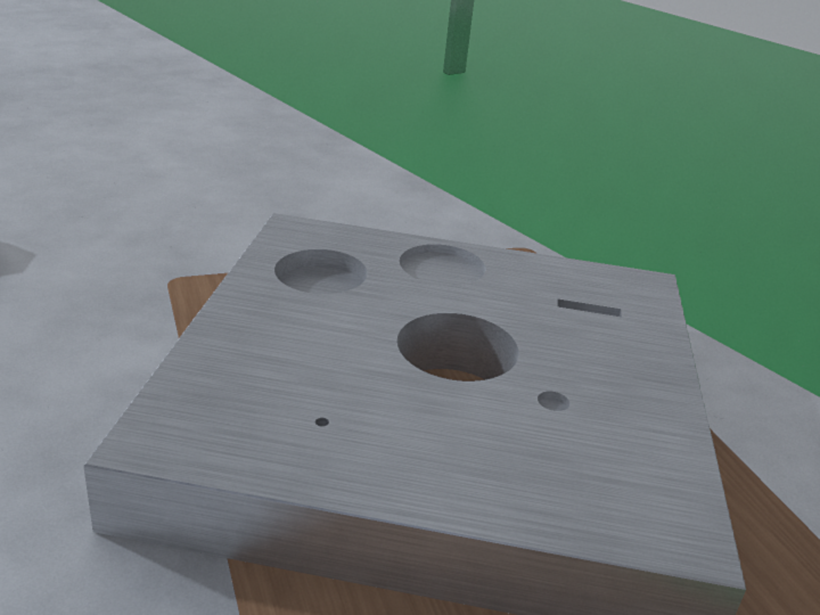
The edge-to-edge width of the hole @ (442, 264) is 41 mm.
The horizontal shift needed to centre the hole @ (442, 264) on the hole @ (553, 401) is 108 mm.
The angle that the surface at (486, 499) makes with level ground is 0°.
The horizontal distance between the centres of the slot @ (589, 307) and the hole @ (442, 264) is 71 mm.
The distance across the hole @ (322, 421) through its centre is 5 mm.
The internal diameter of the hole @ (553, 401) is 12 mm.
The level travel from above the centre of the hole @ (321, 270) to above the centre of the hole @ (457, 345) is 79 mm.
